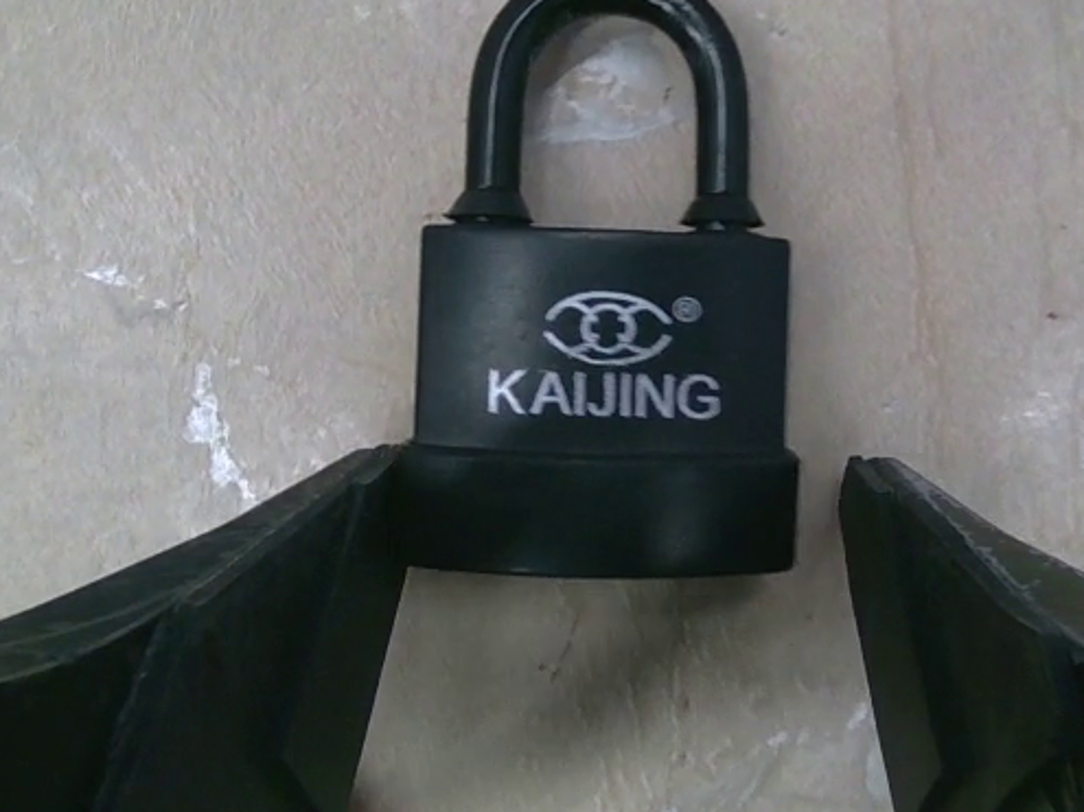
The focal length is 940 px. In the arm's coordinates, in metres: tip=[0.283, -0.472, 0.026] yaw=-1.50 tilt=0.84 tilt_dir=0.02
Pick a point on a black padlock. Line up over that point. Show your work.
Black padlock: pixel (601, 465)
Where the gripper would land: (625, 475)
Error right in the picture ≈ -0.004 m
Error up in the picture ≈ 0.005 m
Picture right, in the arm's axes = (cos(yaw), sin(yaw)) = (cos(-1.50), sin(-1.50)) = (0.071, -0.997)
Picture up, in the arm's axes = (-sin(yaw), cos(yaw)) = (0.997, 0.071)
Move = error right · picture right + error up · picture up = -0.004 · (0.071, -0.997) + 0.005 · (0.997, 0.071) = (0.005, 0.004) m
Goal = tip + move = (0.283, -0.472) + (0.005, 0.004) = (0.288, -0.468) m
Length of the move = √(0.005² + 0.004²) = 0.006 m
Lined up already (within 0.02 m)? 0.006 < 0.02, so yes
